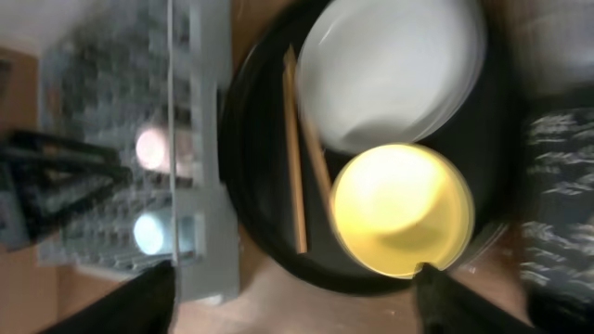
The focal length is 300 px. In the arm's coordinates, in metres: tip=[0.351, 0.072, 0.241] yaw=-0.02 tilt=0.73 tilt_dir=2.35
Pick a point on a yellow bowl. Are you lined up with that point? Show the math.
Yellow bowl: at (403, 208)
Going straight down, the gripper lands at: (428, 213)
Gap right in the picture ~ -0.024 m
Gap up in the picture ~ 0.004 m
Picture right, in the arm's axes = (cos(yaw), sin(yaw)) = (cos(-0.02), sin(-0.02)) = (1.000, -0.020)
Picture up, in the arm's axes = (-sin(yaw), cos(yaw)) = (0.020, 1.000)
Move = gap right * picture right + gap up * picture up = -0.024 * (1.000, -0.020) + 0.004 * (0.020, 1.000) = (-0.024, 0.004) m
Target = tip + move = (0.351, 0.072) + (-0.024, 0.004) = (0.327, 0.076) m
Distance to move = sqrt((-0.024)**2 + 0.004**2) = 0.024 m
Lined up (within 0.02 m)? 0.024 >= 0.02, so no
